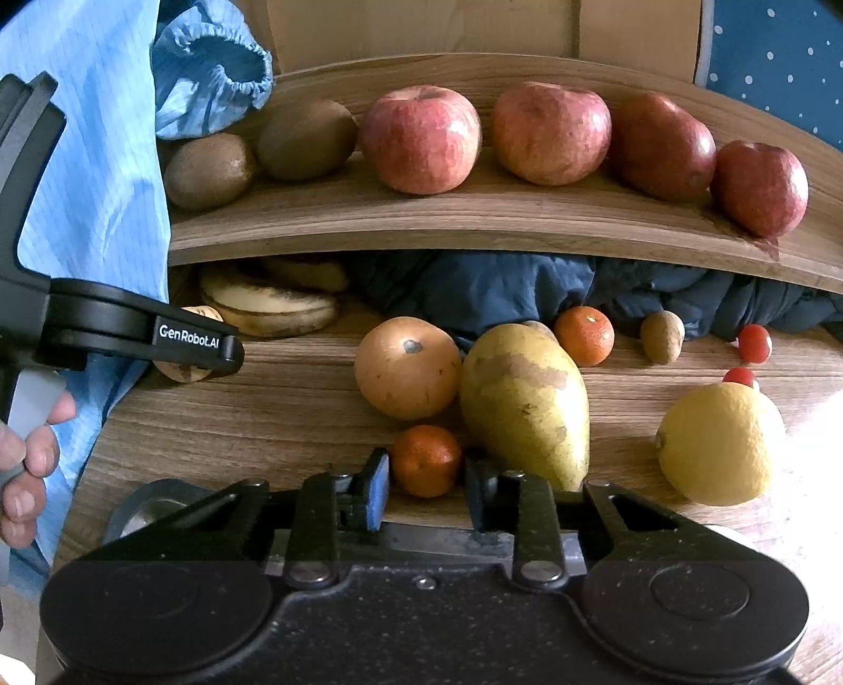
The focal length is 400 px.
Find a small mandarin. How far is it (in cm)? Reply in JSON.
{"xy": [425, 461], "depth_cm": 14.9}
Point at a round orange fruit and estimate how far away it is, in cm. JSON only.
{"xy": [407, 367], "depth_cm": 16.6}
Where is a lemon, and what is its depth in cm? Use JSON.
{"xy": [719, 443], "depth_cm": 12.0}
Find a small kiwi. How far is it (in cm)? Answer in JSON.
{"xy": [663, 338], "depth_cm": 18.6}
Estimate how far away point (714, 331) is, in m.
0.21
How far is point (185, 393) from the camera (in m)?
0.21
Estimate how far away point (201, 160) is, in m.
0.19
